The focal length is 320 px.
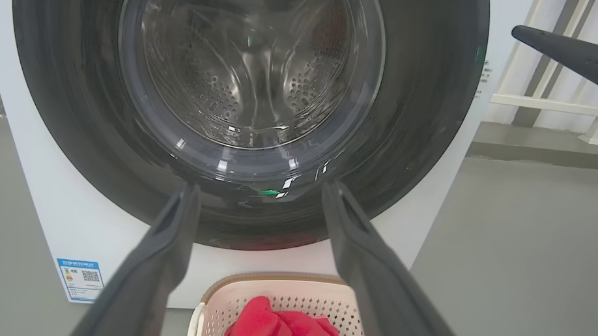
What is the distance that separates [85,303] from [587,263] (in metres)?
1.349

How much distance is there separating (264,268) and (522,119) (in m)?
1.422

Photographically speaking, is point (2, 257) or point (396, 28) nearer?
point (396, 28)

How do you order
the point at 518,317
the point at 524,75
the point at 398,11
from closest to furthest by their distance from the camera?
the point at 398,11 → the point at 518,317 → the point at 524,75

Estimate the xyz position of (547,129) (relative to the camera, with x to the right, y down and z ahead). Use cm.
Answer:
(107.9, -16.9, 147.6)

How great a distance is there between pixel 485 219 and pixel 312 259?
31.73 inches

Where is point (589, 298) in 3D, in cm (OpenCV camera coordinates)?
(76.2, 34.4, 89.1)

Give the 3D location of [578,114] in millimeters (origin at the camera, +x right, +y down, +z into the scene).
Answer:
(1183, -226, 1434)

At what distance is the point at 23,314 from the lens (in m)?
0.472

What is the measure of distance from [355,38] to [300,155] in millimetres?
171

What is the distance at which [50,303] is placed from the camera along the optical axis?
498 mm

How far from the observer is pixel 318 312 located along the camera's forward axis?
55.9cm

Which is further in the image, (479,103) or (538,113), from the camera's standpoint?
(538,113)

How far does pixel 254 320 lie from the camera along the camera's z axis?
1.508 feet

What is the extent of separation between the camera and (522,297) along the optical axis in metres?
0.834

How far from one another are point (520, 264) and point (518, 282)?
0.088 meters

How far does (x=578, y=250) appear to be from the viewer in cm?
107.5

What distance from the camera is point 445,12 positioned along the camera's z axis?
13.61 inches

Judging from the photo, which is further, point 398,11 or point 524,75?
point 524,75

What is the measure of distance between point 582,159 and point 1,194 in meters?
2.110

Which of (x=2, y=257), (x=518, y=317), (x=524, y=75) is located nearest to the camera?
(x=2, y=257)

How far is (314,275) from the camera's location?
54.5cm

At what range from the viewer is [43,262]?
55.6 centimetres
